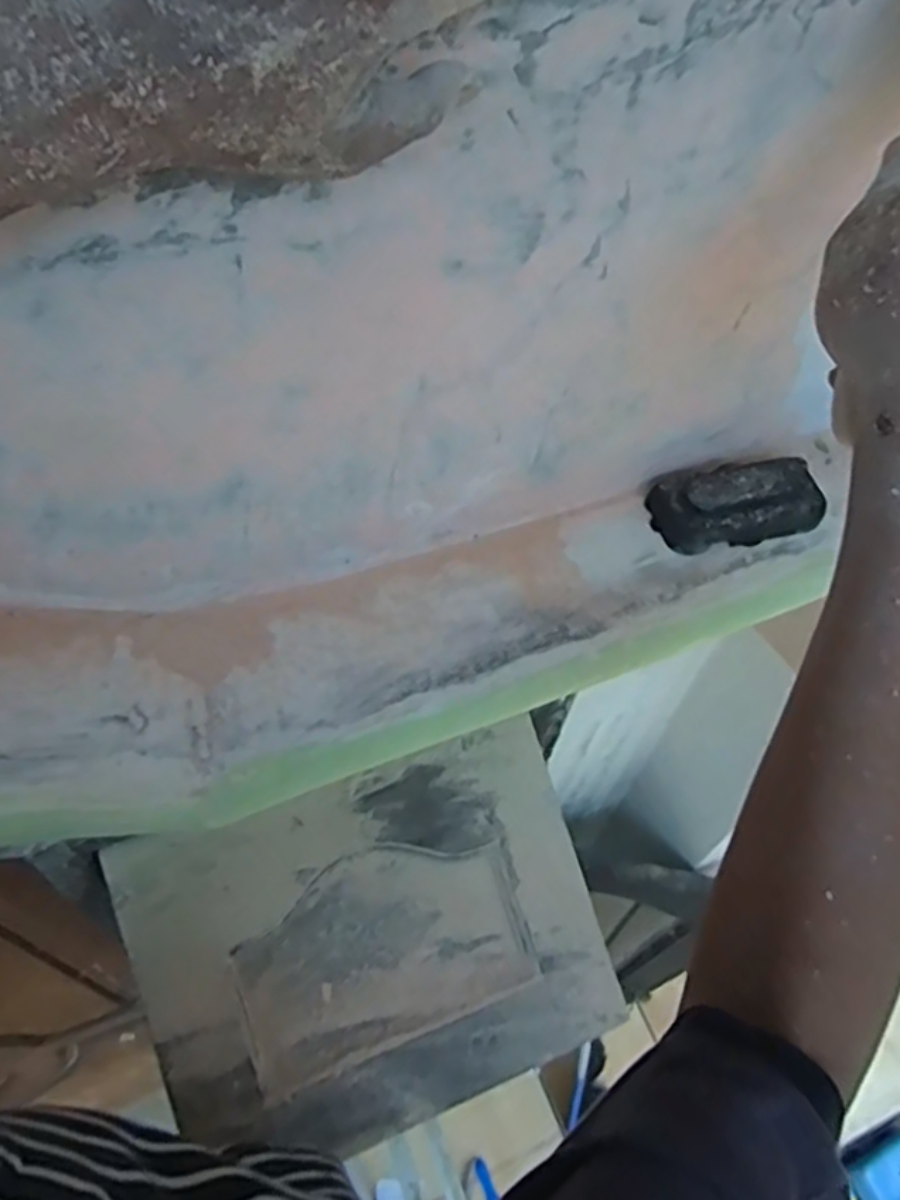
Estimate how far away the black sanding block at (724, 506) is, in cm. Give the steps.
Edge pixels: (649, 519), (822, 491)
True size ~ 10.8 cm
Size in pixels = sqrt((822 - 649)**2 + (519 - 491)**2) = 175 px
Focal length ~ 800 px
Distance from the camera = focal length * true size / size in pixels = 800 * 10.8 / 175 = 49.4 cm
